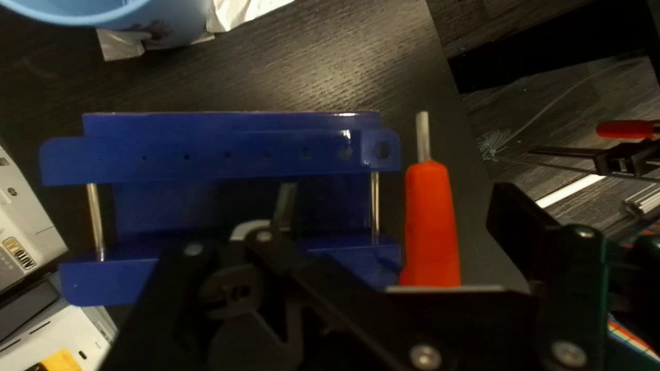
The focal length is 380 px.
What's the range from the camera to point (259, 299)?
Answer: 4.6 inches
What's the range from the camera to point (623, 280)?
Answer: 4.4 inches
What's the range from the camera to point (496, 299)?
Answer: 3.6 inches
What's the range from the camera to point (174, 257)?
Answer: 4.1 inches
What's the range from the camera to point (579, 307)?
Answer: 3.1 inches
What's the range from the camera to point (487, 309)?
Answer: 3.5 inches
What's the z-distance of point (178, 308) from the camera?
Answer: 3.4 inches
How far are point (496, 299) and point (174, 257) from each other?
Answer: 3.3 inches
